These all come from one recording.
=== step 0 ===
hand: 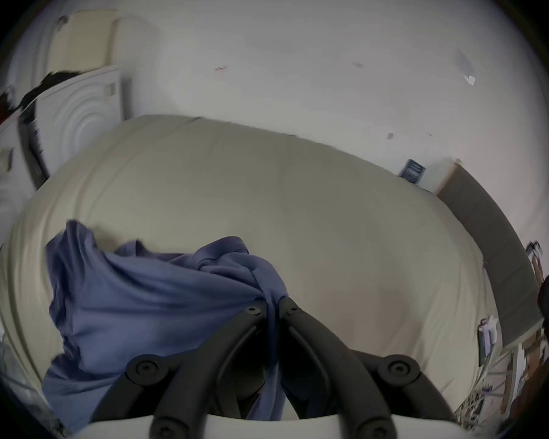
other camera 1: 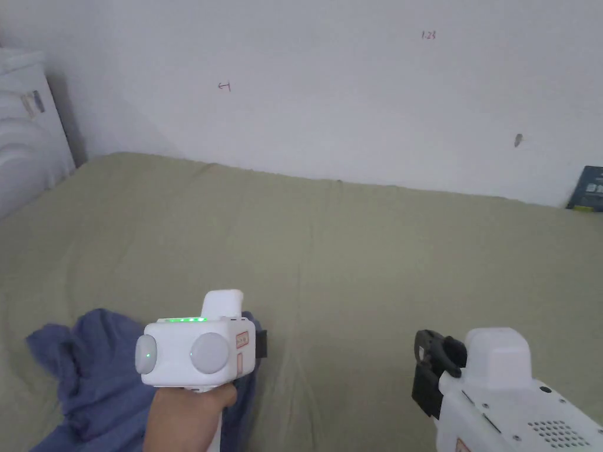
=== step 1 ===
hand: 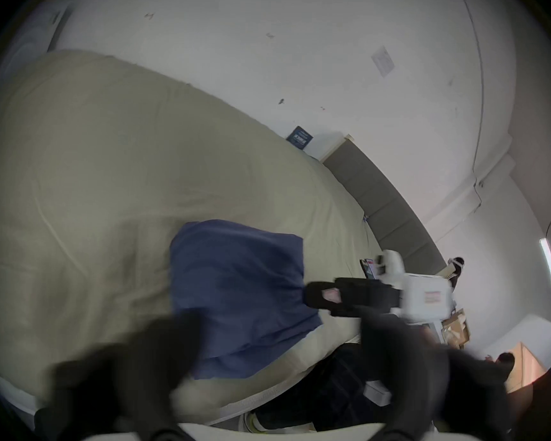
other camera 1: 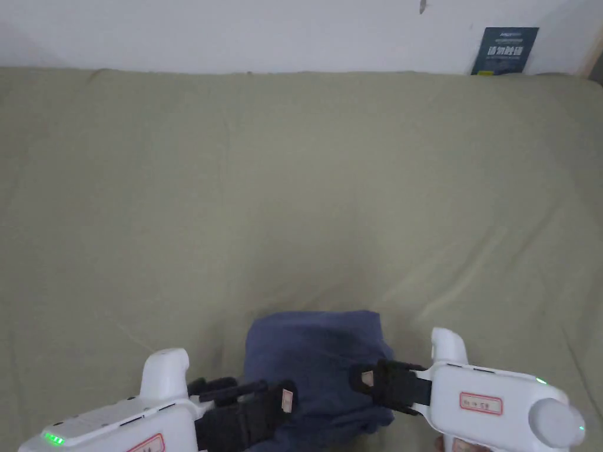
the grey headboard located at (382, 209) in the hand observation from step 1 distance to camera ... 95 centimetres
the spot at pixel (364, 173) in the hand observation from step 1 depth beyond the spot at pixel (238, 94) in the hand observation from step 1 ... 20 centimetres
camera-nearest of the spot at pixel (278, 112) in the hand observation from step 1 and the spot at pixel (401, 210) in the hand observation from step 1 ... the spot at pixel (401, 210) in the hand observation from step 1
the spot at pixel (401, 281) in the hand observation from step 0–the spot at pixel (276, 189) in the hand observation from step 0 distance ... 36 centimetres
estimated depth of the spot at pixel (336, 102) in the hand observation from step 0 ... 70 centimetres
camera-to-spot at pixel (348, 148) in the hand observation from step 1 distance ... 124 centimetres
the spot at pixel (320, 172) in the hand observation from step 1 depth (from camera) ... 109 centimetres
